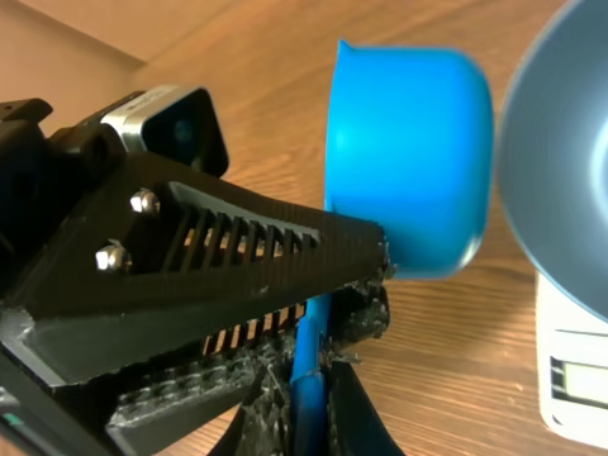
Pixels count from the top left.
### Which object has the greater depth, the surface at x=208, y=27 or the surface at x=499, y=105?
surface at x=208, y=27

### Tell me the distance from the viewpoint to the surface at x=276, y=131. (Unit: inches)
18.7

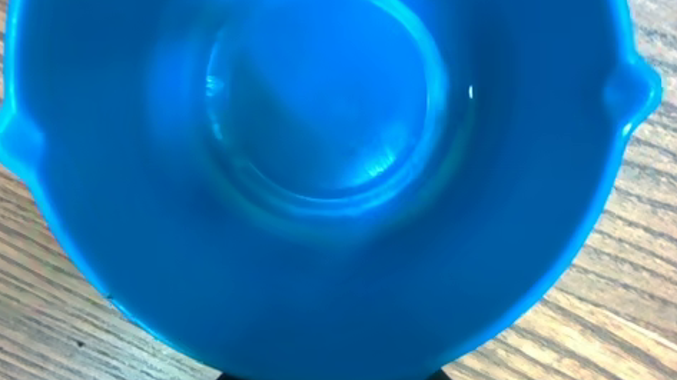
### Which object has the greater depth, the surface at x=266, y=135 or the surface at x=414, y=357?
surface at x=266, y=135

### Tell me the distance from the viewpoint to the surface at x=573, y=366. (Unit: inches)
5.0

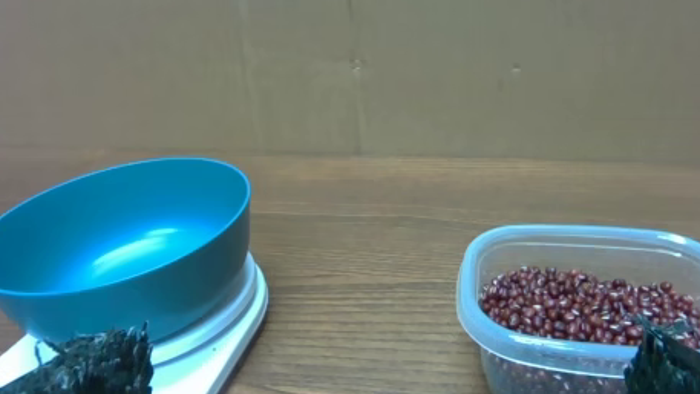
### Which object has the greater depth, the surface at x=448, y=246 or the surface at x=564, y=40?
surface at x=564, y=40

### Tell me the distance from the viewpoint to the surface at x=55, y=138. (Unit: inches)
30.8

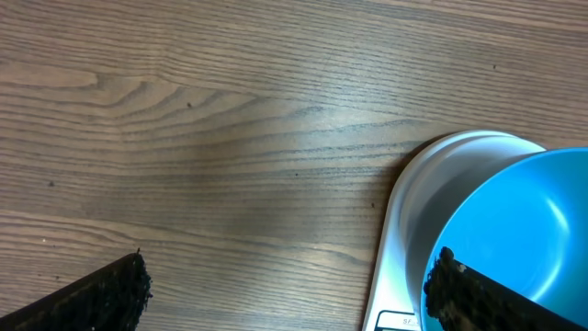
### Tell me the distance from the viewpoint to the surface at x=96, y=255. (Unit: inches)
10.1

